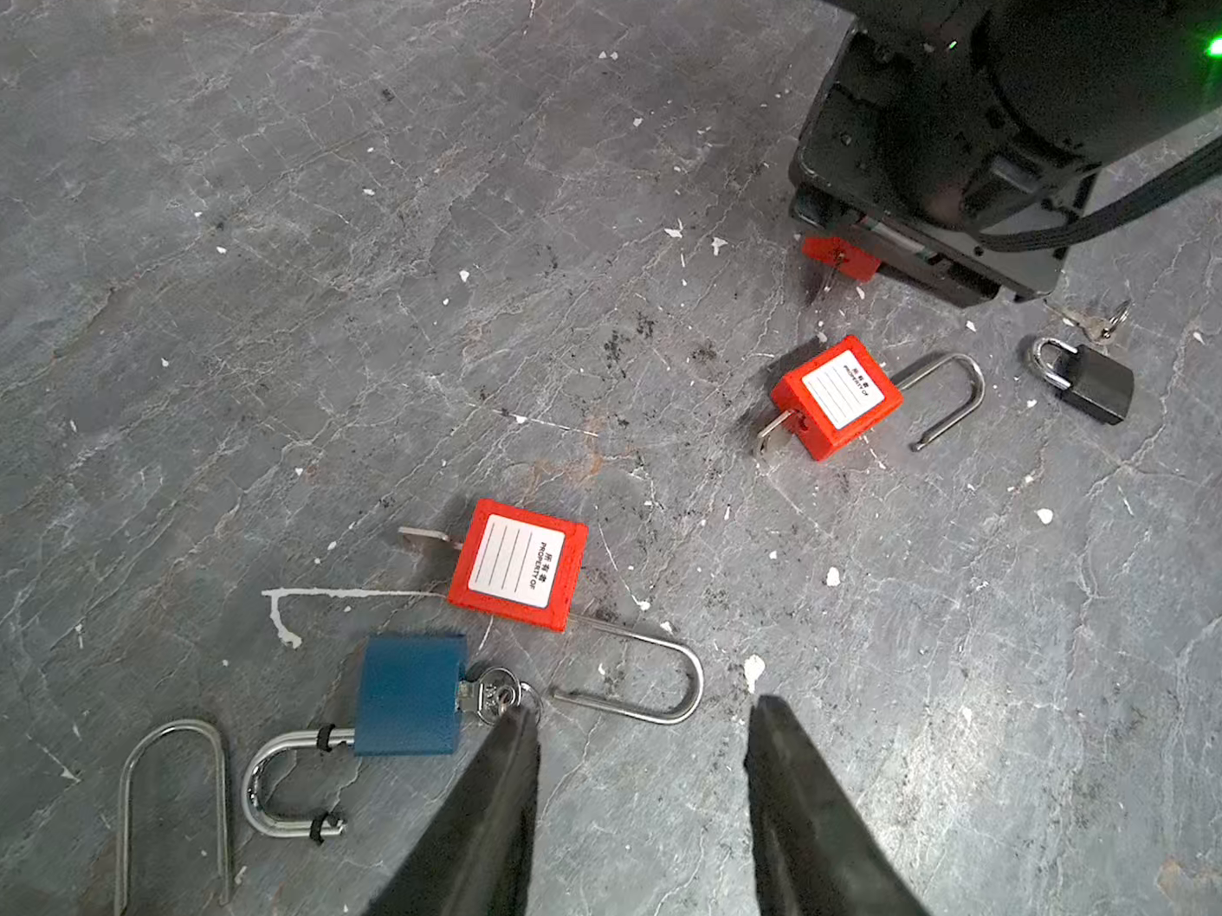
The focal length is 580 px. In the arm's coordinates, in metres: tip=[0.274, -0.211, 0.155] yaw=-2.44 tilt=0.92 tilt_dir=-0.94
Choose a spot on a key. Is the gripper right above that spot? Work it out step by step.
Key: pixel (823, 285)
Where the gripper would land: (606, 728)
Gap right in the image ≈ 0.111 m
Gap up in the image ≈ 0.197 m
Image right, in the arm's axes = (cos(yaw), sin(yaw)) = (cos(-2.44), sin(-2.44)) = (-0.764, -0.645)
Image up, in the arm's axes = (-sin(yaw), cos(yaw)) = (0.645, -0.764)
Move = gap right × image right + gap up × image up = 0.111 × (-0.764, -0.645) + 0.197 × (0.645, -0.764) = (0.042, -0.222) m
Target = tip + move = (0.274, -0.211) + (0.042, -0.222) = (0.316, -0.433) m
Length of the move = √(0.042² + (-0.222)²) = 0.226 m
Lined up (within 0.02 m)? 0.226 ≥ 0.02, so no
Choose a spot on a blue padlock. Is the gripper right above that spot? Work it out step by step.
Blue padlock: pixel (410, 699)
Where the gripper would land: (606, 728)
Gap right in the image ≈ -0.070 m
Gap up in the image ≈ 0.010 m
Image right, in the arm's axes = (cos(yaw), sin(yaw)) = (cos(-2.44), sin(-2.44)) = (-0.764, -0.645)
Image up, in the arm's axes = (-sin(yaw), cos(yaw)) = (0.645, -0.764)
Move = gap right × image right + gap up × image up = -0.070 × (-0.764, -0.645) + 0.010 × (0.645, -0.764) = (0.060, 0.038) m
Target = tip + move = (0.274, -0.211) + (0.060, 0.038) = (0.334, -0.173) m
Length of the move = √(0.060² + 0.038²) = 0.071 m
Lined up (within 0.02 m)? 0.071 ≥ 0.02, so no
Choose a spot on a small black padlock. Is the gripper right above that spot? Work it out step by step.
Small black padlock: pixel (1089, 383)
Where the gripper would land: (606, 728)
Gap right in the image ≈ 0.240 m
Gap up in the image ≈ 0.143 m
Image right, in the arm's axes = (cos(yaw), sin(yaw)) = (cos(-2.44), sin(-2.44)) = (-0.764, -0.645)
Image up, in the arm's axes = (-sin(yaw), cos(yaw)) = (0.645, -0.764)
Move = gap right × image right + gap up × image up = 0.240 × (-0.764, -0.645) + 0.143 × (0.645, -0.764) = (-0.091, -0.264) m
Target = tip + move = (0.274, -0.211) + (-0.091, -0.264) = (0.183, -0.475) m
Length of the move = √((-0.091)² + (-0.264)²) = 0.279 m
Lined up (within 0.02 m)? 0.279 ≥ 0.02, so no
